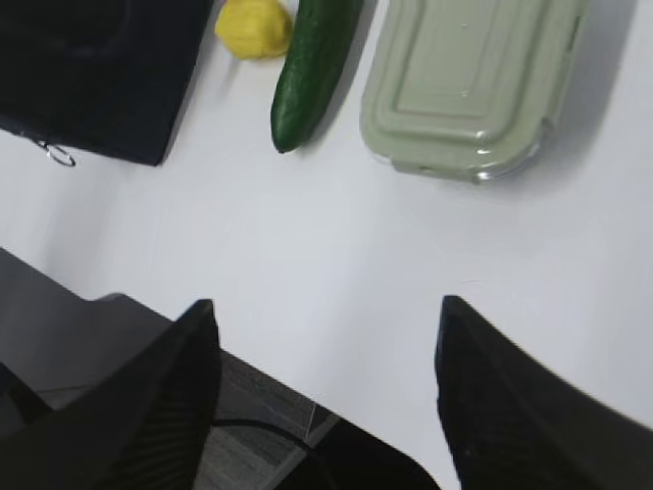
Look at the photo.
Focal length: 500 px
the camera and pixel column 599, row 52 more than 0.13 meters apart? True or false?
True

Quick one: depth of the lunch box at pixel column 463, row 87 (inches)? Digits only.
10.2

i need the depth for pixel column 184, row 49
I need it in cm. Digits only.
44.7

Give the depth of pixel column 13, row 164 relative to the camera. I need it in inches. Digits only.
25.2

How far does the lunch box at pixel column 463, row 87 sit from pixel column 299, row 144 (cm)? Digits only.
14.4

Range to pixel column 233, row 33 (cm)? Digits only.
39.1

